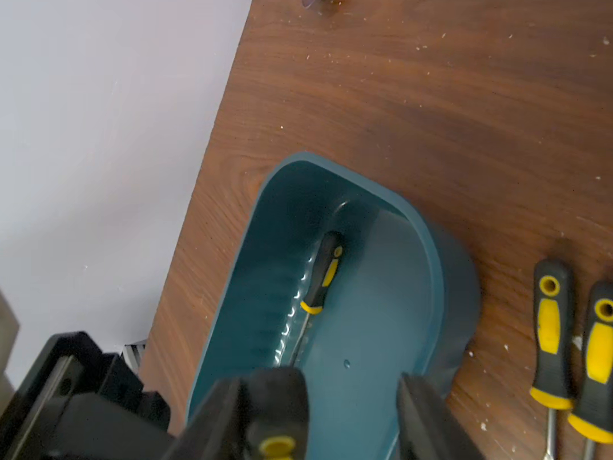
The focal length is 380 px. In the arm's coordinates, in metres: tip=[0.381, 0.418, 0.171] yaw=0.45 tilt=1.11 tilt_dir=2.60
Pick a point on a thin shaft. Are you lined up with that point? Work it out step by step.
Thin shaft: pixel (589, 447)
Where the gripper would land, going straight down: (320, 404)
Offset right in the image ≈ 0.012 m
Offset up in the image ≈ -0.025 m
Image right, in the arm's axes = (cos(yaw), sin(yaw)) = (cos(0.45), sin(0.45)) = (0.900, 0.435)
Image up, in the arm's axes = (-sin(yaw), cos(yaw)) = (-0.435, 0.900)
Move = offset right · image right + offset up · image up = 0.012 · (0.900, 0.435) + (-0.025) · (-0.435, 0.900) = (0.022, -0.017) m
New position = tip + move = (0.381, 0.418) + (0.022, -0.017) = (0.403, 0.401) m
Distance to move = √(0.022² + (-0.017)²) = 0.028 m
Lined up (within 0.02 m)? 0.028 ≥ 0.02, so no
